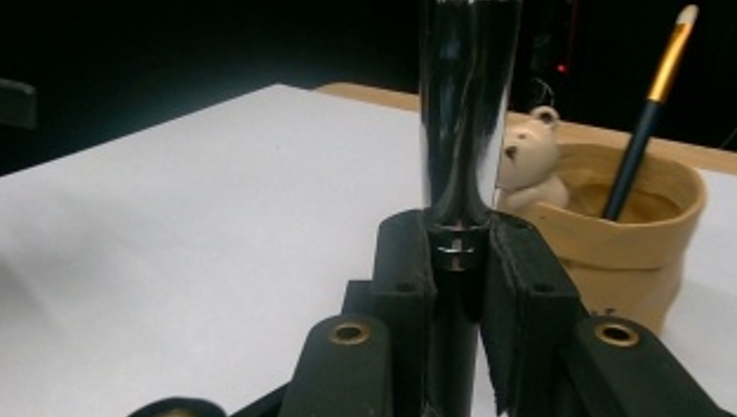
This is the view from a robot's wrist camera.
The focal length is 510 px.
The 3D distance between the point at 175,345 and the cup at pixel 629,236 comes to 8.3 inches.
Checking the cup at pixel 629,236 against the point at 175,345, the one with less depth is the cup at pixel 629,236.
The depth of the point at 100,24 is 40.8 inches.
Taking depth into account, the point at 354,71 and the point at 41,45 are 32.9 inches apart.
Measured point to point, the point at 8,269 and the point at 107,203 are 3.3 inches apart.
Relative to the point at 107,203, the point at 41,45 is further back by 22.3 inches.
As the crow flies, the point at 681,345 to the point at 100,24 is 44.3 inches.
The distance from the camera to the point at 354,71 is 62.7 inches.
